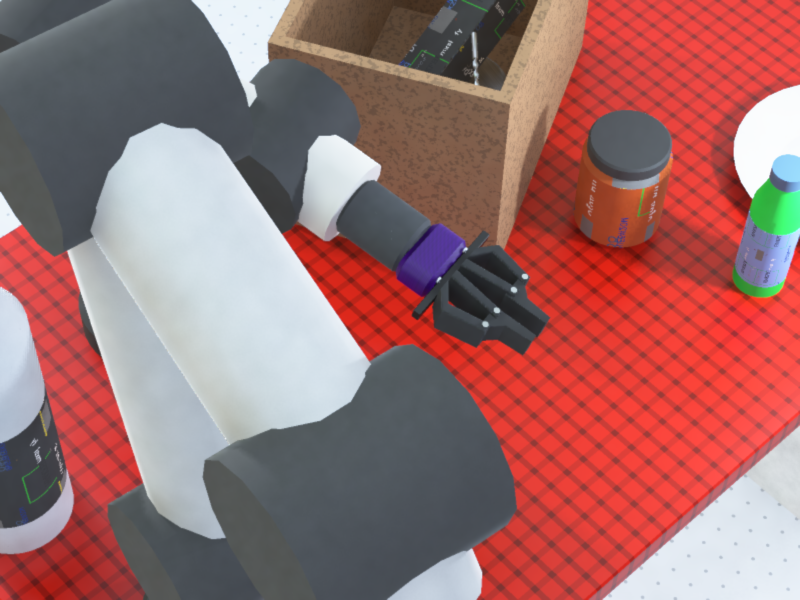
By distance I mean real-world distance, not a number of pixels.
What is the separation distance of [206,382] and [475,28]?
0.741 meters

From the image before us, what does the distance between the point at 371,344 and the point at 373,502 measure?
2.109 ft

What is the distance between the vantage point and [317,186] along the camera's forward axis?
3.991 feet

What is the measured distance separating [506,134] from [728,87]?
0.377 metres

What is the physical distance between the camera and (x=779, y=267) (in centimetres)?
147.3

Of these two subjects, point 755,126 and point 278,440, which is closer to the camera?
point 278,440

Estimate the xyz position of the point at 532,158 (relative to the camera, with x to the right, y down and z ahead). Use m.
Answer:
(0.118, -0.126, 1.552)

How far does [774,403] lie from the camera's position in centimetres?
144.0

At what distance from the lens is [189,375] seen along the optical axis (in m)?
0.886

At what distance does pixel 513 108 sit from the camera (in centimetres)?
135.9

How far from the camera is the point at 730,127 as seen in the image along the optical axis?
162.4cm

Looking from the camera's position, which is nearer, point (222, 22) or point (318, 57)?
point (318, 57)

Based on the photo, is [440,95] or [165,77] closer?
[165,77]

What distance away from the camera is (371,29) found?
64.85 inches

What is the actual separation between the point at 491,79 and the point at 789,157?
0.315m

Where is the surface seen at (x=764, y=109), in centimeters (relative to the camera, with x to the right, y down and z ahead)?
(33.8, -17.7, 161.1)

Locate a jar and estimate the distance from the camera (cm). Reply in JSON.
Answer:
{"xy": [623, 178], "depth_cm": 146.0}

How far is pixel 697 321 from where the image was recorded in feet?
4.885
